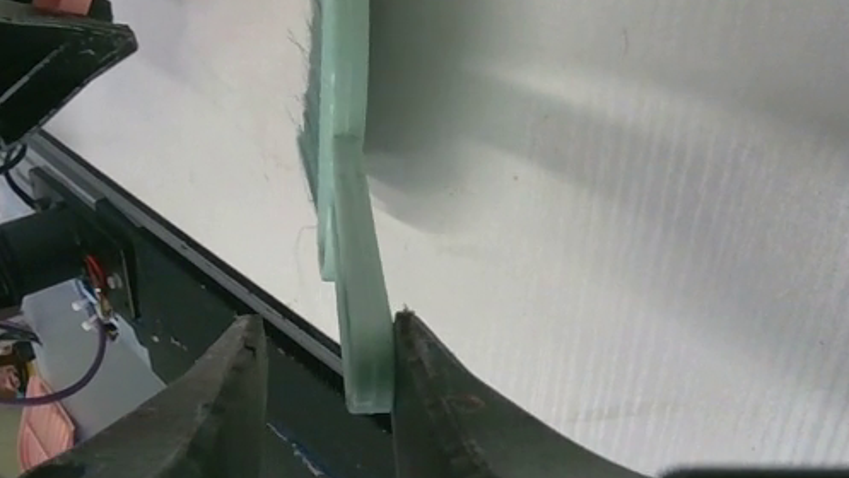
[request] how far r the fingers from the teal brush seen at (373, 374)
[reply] about 13 mm
